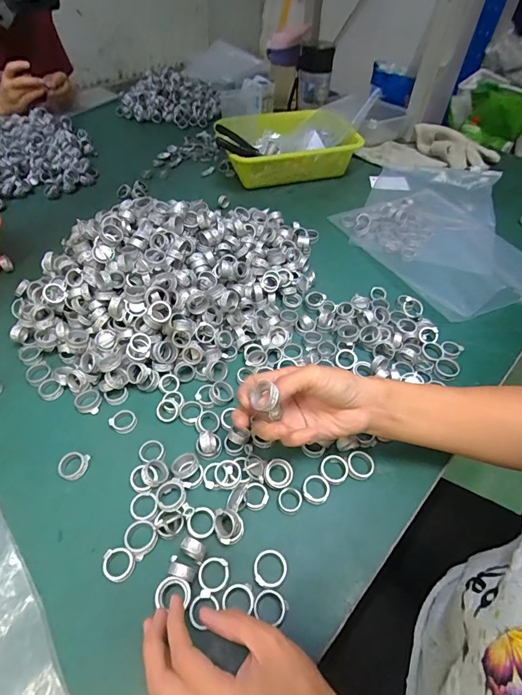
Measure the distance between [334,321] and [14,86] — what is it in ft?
3.27

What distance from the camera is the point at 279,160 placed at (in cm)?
72.0

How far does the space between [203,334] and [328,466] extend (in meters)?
0.22

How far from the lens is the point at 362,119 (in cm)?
81.3

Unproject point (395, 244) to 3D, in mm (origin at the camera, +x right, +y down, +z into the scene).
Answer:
(220, -168, 623)

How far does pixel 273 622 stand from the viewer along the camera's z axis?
302 millimetres

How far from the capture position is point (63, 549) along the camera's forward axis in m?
0.34

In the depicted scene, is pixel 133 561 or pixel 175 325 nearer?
pixel 133 561

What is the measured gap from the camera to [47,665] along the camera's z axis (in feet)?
0.94

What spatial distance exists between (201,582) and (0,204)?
29.17 inches

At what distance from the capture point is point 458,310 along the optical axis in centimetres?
52.9

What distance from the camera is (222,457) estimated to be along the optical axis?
0.40 m

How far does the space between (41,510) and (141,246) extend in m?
0.31

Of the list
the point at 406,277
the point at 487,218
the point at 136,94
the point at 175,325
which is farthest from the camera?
the point at 136,94

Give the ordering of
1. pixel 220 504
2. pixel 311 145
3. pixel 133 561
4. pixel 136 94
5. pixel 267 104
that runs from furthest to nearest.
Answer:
1. pixel 136 94
2. pixel 267 104
3. pixel 311 145
4. pixel 220 504
5. pixel 133 561

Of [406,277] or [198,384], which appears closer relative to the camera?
[198,384]

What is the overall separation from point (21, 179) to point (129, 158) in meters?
0.28

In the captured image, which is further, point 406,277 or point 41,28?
point 41,28

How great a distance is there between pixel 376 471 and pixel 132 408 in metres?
0.27

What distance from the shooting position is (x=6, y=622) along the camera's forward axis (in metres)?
0.30

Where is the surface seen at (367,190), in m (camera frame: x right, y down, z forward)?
(0.216, -0.320, 0.777)

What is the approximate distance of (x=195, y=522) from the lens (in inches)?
13.88

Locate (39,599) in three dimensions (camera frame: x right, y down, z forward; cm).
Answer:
(-18.1, 20.6, 31.4)
